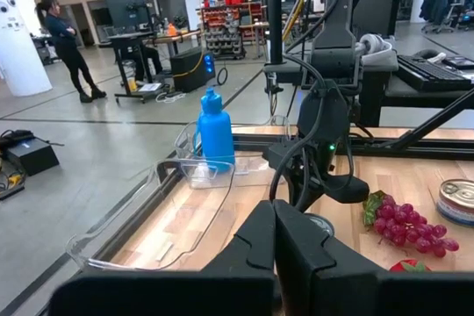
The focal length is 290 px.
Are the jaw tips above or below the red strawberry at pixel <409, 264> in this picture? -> The jaw tips appear above the red strawberry at pixel <409, 264> in the picture.
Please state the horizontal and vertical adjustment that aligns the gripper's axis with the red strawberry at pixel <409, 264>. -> It's 7.5 in to the right and 7.3 in down in the gripper's frame.
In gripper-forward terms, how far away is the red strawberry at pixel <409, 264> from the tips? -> 7.5 in along the approach axis.
